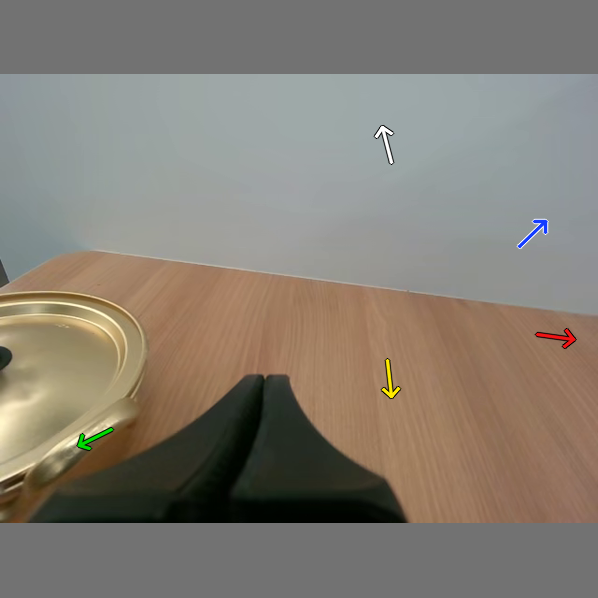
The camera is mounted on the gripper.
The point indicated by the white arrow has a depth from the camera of 40 centimeters.
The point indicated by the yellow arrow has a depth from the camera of 32 centimeters.
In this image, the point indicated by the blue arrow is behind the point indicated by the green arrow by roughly 28 centimeters.
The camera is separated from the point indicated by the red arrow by 44 centimeters.
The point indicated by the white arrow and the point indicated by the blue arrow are 23 centimeters apart.
